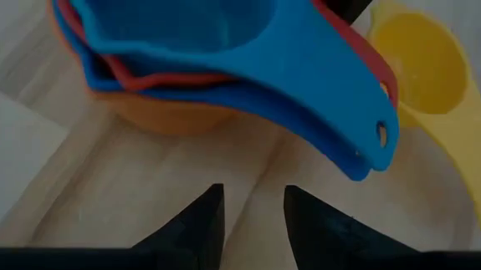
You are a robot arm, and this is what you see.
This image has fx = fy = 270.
Compared with the jaws, the yellow cup at (442, 107) is further to the right in the image.
The sideways direction that takes the gripper away from the yellow handle at (460, 129) is left.
The vertical direction in the image that takes the gripper away from the yellow cup at (442, 107) is down.
